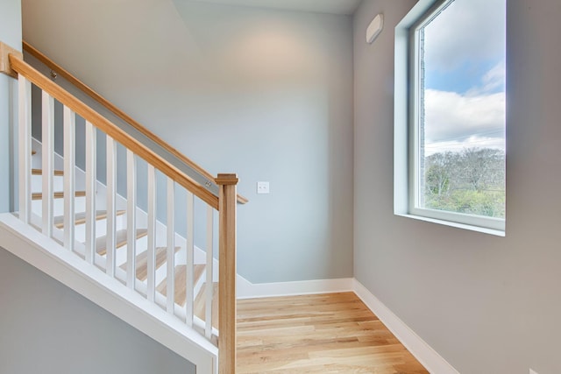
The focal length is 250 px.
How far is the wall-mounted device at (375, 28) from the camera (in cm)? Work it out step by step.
Opposite edges: (383, 16), (366, 41)
Actual span ~ 25.5 cm
Span in pixels = sqrt((383 - 366)**2 + (41 - 16)**2) = 30 px
Distance from the camera = focal length * actual span / span in pixels = 250 * 25.5 / 30 = 212.5 cm
